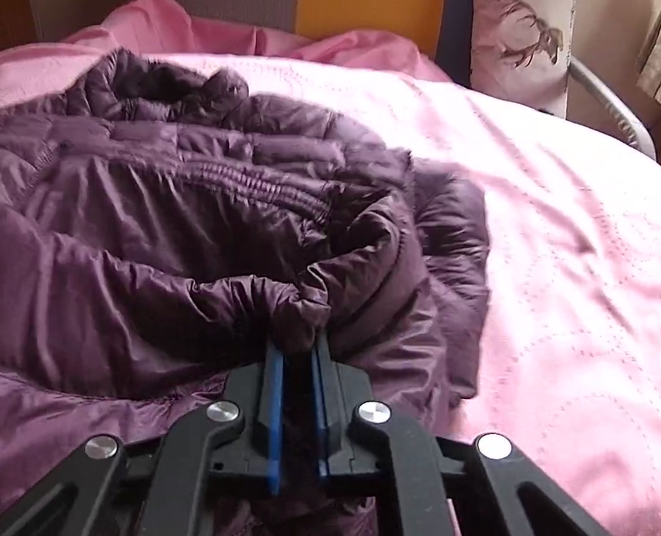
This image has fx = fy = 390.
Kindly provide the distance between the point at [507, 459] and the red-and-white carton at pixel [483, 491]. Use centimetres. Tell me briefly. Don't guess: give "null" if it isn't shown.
null
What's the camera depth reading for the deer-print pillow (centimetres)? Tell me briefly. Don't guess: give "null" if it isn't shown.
The deer-print pillow sits about 71.2cm away.
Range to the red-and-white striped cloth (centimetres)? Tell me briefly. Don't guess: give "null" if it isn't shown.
null
